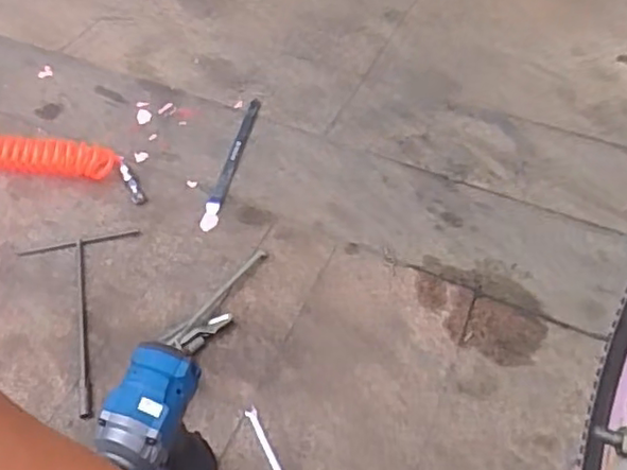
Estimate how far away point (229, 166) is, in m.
1.09
